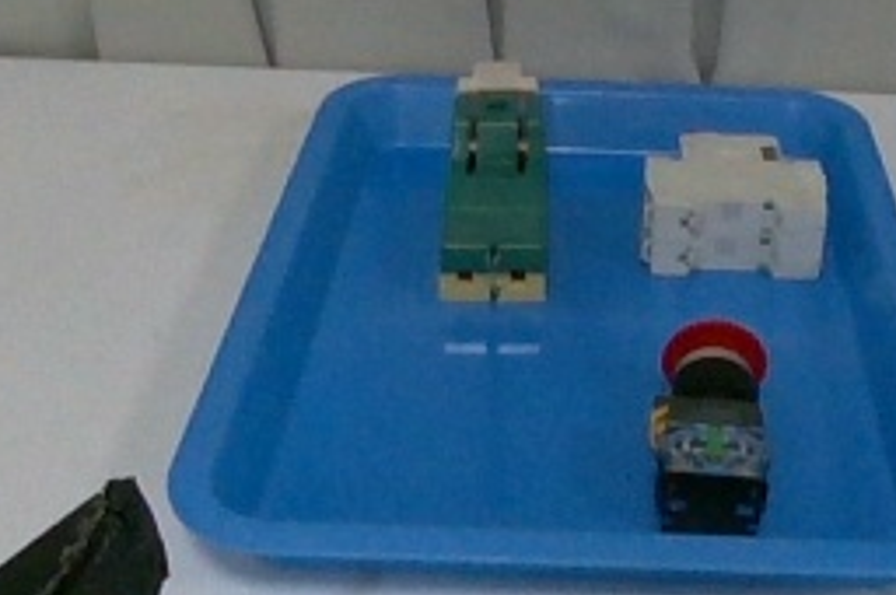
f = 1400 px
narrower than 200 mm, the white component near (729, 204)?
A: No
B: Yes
B: Yes
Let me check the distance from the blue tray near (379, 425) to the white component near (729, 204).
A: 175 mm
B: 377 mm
A: 175 mm
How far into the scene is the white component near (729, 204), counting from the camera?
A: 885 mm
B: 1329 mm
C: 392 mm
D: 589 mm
D: 589 mm
